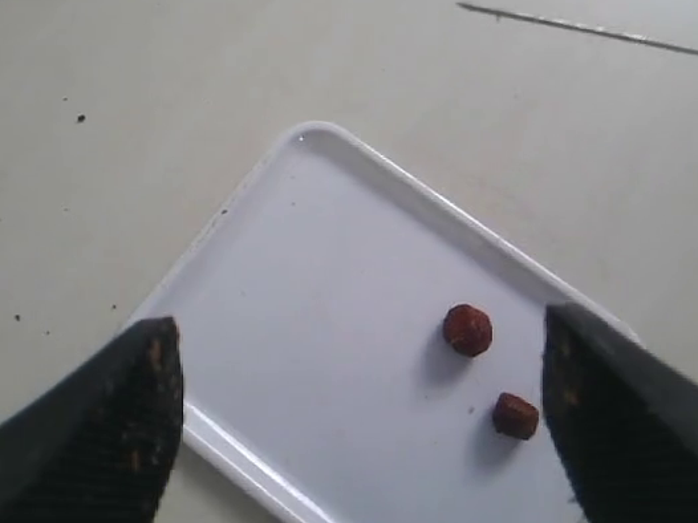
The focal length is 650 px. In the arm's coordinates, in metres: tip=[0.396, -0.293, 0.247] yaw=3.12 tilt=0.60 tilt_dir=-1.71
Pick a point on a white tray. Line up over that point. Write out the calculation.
White tray: pixel (331, 400)
Going straight down, the gripper lands at: (316, 346)
Gap right in the image ≈ 0.009 m
Gap up in the image ≈ -0.029 m
Image right, in the arm's axes = (cos(yaw), sin(yaw)) = (cos(3.12), sin(3.12)) = (-1.000, 0.022)
Image up, in the arm's axes = (-sin(yaw), cos(yaw)) = (-0.022, -1.000)
Move = gap right × image right + gap up × image up = 0.009 × (-1.000, 0.022) + (-0.029) × (-0.022, -1.000) = (-0.008, 0.029) m
New position = tip + move = (0.396, -0.293) + (-0.008, 0.029) = (0.388, -0.264) m
Length of the move = √((-0.008)² + 0.029²) = 0.030 m
Already lined up (within 0.02 m)? 0.030 ≥ 0.02, so no
